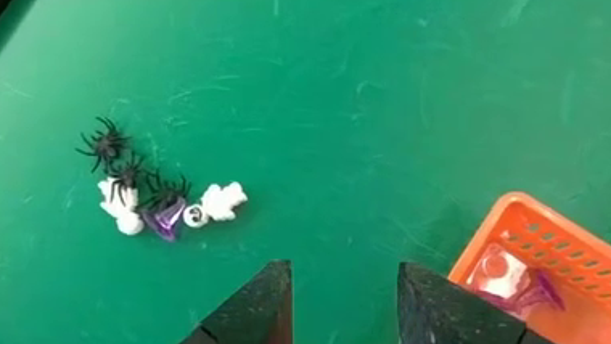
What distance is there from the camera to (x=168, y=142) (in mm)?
303

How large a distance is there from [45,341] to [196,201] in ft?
0.394

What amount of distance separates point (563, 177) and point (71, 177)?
0.276 metres

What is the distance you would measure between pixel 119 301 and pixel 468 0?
0.849 feet

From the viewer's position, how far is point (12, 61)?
32.5 centimetres

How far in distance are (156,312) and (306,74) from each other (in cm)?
15.8

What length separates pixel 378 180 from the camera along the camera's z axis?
0.930 ft

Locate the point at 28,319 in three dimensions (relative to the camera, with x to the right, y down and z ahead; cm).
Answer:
(-16.2, 8.6, 29.7)

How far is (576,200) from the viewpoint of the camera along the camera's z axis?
0.882ft

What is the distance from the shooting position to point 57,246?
0.990 ft

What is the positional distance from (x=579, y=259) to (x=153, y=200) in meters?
0.218

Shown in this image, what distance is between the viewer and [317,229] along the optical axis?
0.283 m

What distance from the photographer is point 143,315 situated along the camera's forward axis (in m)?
0.288

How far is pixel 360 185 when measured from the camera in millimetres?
284

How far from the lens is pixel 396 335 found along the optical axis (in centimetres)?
26.9

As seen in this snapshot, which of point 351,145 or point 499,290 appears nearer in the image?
point 499,290

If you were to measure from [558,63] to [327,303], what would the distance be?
178mm

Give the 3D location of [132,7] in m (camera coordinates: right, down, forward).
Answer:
(-0.106, -0.101, 0.320)

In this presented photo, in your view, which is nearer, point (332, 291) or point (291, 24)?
point (332, 291)

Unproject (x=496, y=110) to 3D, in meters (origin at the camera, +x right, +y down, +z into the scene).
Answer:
(0.102, -0.033, 0.282)
